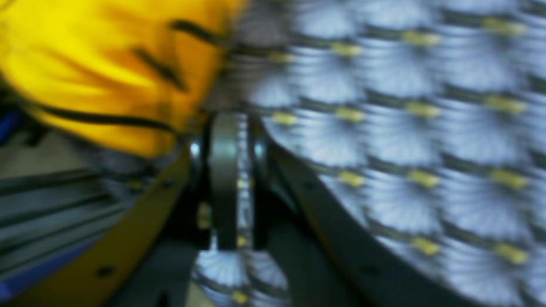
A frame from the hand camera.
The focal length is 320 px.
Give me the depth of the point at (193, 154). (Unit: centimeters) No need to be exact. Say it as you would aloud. nine centimetres
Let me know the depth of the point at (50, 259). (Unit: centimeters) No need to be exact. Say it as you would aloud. twenty-six centimetres
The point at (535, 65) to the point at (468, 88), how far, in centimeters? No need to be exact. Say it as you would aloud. two centimetres
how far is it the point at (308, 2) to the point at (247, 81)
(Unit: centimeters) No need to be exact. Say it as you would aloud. four centimetres
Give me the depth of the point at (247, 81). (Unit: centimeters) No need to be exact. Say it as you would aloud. fifteen centimetres
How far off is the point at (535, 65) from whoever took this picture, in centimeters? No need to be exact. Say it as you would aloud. thirteen centimetres
